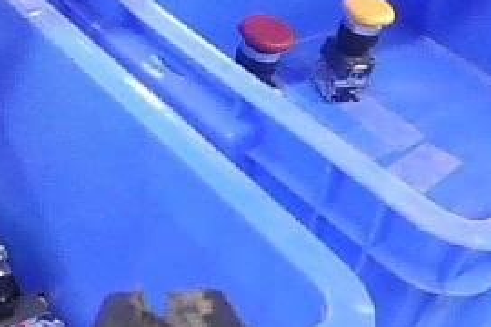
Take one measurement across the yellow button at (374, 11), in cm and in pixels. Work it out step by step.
Actual span ~ 3.7 cm
Opposite edges: (344, 2), (394, 18)
Apparent span = sqrt((394 - 344)**2 + (18 - 2)**2) = 52 px
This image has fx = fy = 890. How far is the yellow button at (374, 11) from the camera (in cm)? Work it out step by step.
Depth = focal length * actual span / apparent span = 890 * 3.7 / 52 = 63.3 cm
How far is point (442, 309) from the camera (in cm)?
34.6
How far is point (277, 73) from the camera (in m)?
0.678
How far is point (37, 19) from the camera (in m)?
0.386
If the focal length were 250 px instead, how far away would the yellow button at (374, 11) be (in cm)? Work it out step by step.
Depth = focal length * actual span / apparent span = 250 * 3.7 / 52 = 17.8 cm
